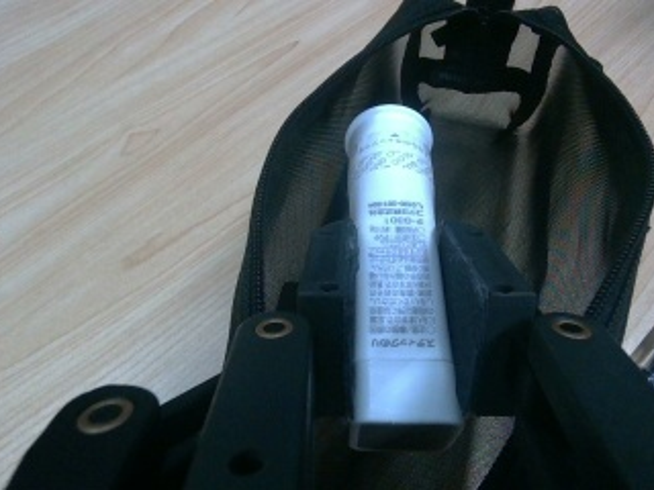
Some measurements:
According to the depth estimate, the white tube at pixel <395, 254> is 9.9 cm from the camera.
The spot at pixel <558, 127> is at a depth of 15.5 cm.
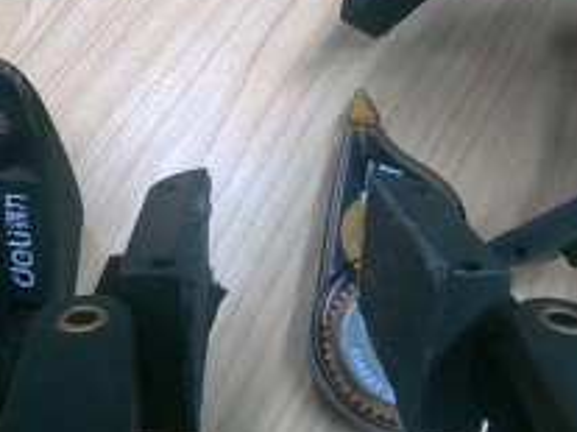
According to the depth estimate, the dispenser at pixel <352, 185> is 17.6 cm from the camera.
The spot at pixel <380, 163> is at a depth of 17.9 cm.
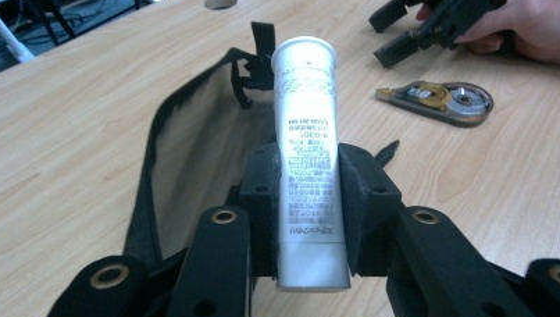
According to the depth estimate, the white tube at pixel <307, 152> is 10.3 cm from the camera.
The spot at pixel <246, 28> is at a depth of 40.0 cm.
